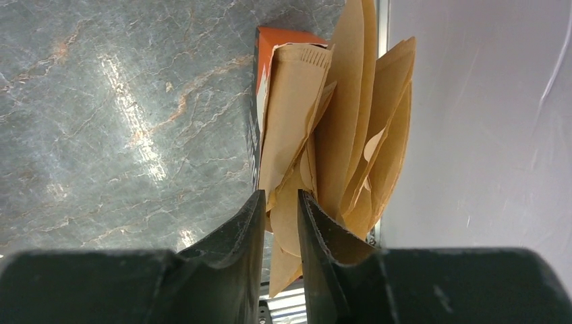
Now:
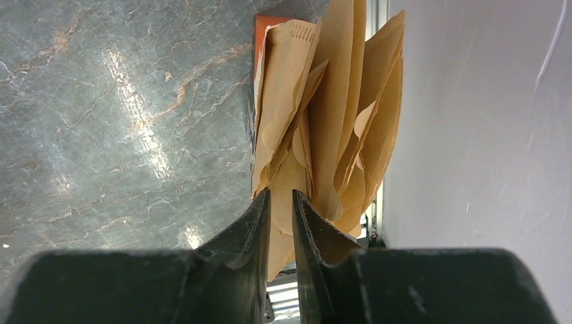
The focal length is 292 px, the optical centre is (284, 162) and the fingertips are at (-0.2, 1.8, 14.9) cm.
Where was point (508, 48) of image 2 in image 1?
[511, 67]
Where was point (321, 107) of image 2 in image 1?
[328, 129]
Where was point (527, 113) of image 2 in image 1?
[530, 132]
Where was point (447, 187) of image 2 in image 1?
[447, 199]
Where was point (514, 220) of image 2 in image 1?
[516, 235]
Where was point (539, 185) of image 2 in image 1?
[542, 203]
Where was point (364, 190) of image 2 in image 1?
[371, 209]
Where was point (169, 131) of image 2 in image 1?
[169, 141]
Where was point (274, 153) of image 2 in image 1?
[283, 177]
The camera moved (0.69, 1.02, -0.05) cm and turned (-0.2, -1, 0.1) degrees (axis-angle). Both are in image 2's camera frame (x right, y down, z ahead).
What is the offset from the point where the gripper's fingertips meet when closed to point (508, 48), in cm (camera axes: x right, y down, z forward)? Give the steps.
In image 1: (511, 67)
Lens distortion: small
Without the rotation = (511, 67) rotated by (0.2, 1, -0.1) degrees = (519, 64)
Parallax in y = 64 - 48 = 16 px
Pixels from centre = 64 - 162 = -98 px
Depth = (focal length × move down - pixels from centre × move ahead) / parallax = (292 × 1.02 - (-98) × (-0.05)) / 16 = (297.84 - 4.9) / 16 = 292.94 / 16 = 18.3 cm
Right of the camera ≈ 14.2 cm
Down from the camera ≈ -7.3 cm
From the fingertips = (right, down, depth) - fingertips = (14.2, -7.3, 18.3) - (-0.2, 1.8, 14.9) = (14.4, -9.1, 3.4) cm
Would the fingertips close on that exact spot? no
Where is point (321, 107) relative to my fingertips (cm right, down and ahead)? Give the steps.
In image 1: (328, 129)
Lens distortion: small
Without the rotation = (328, 129) rotated by (0.2, 1, -0.1) degrees = (333, 128)
Parallax in y = 128 - 107 = 21 px
Pixels from centre = 128 - 162 = -34 px
Depth = (focal length × move down - pixels from centre × move ahead) / parallax = (292 × 1.02 - (-34) × (-0.05)) / 21 = (297.84 - 1.7) / 21 = 296.14 / 21 = 14.1 cm
Right of the camera = (x - centre x) × depth / focal length = (321 - 284) × 14.1 / 292 = 1.8 cm
Down from the camera = (y - centre y) × depth / focal length = (107 - 162) × 14.1 / 292 = -2.7 cm
From the fingertips = (right, down, depth) - fingertips = (1.8, -2.7, 14.1) - (-0.2, 1.8, 14.9) = (2.0, -4.5, -0.8) cm
Would the fingertips close on that exact spot? no
